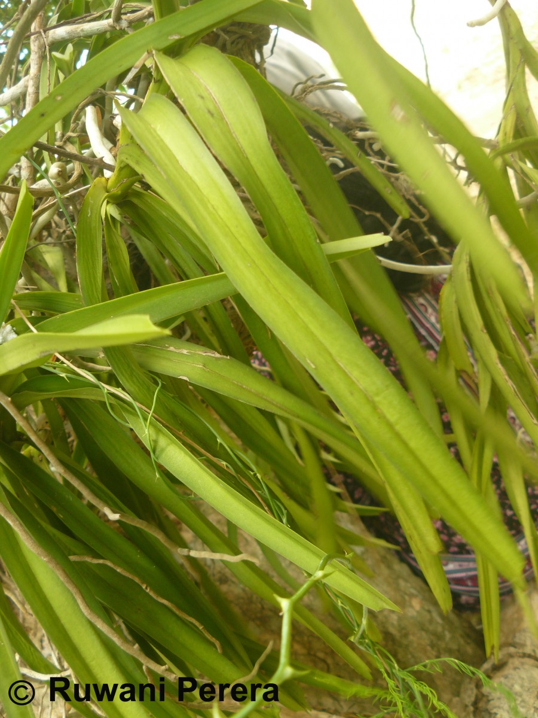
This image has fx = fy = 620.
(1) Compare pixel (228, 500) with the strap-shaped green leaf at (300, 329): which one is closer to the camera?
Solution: strap-shaped green leaf at (300, 329)
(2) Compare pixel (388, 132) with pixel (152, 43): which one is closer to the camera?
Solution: pixel (388, 132)
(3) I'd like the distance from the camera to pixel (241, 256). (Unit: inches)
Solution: 11.4
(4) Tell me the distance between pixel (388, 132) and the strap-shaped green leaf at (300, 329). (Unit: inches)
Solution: 3.6
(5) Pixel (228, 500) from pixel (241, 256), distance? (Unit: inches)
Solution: 5.3
